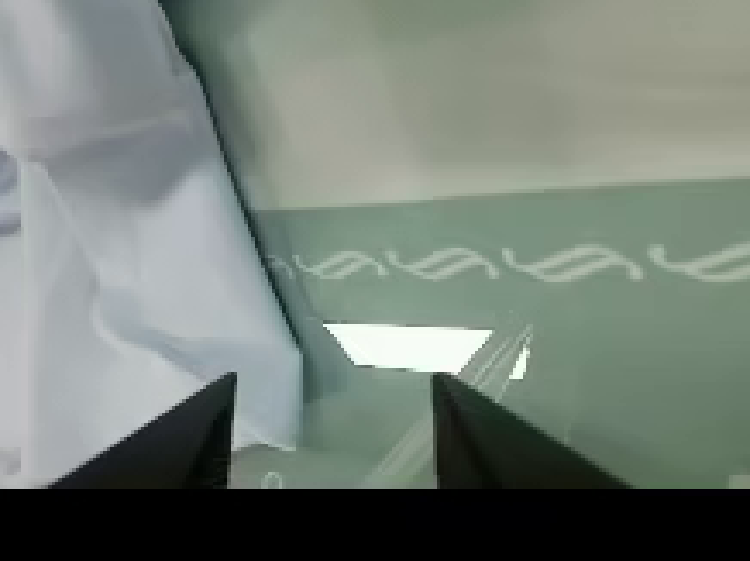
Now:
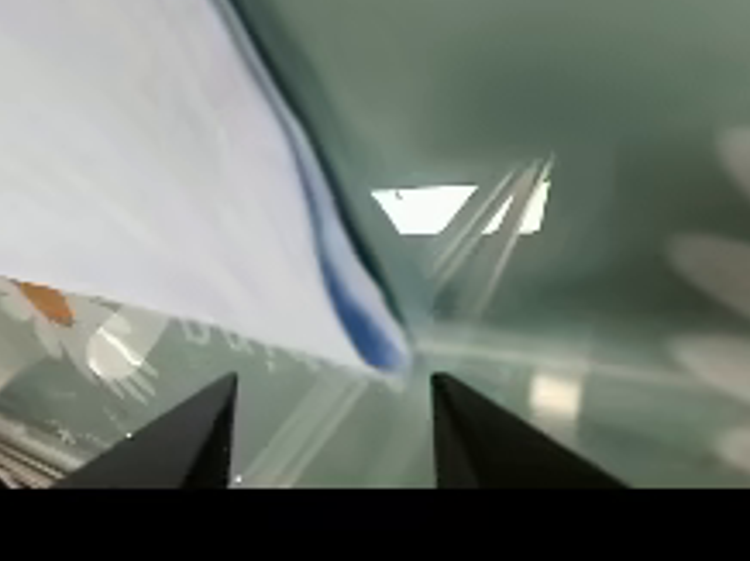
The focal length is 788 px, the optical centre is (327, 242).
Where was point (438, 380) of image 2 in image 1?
on the gripper
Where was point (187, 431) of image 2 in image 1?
on the gripper
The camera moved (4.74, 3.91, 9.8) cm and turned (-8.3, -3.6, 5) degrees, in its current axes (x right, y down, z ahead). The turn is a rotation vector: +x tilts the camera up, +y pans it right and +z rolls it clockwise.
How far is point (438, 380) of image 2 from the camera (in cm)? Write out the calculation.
Same point in image 1: it moves with the camera, so can't triangulate
Depth by eye ≈ 19.0 cm
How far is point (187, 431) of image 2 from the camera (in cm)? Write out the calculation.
Same point in image 1: it moves with the camera, so can't triangulate
Depth by eye ≈ 15.4 cm
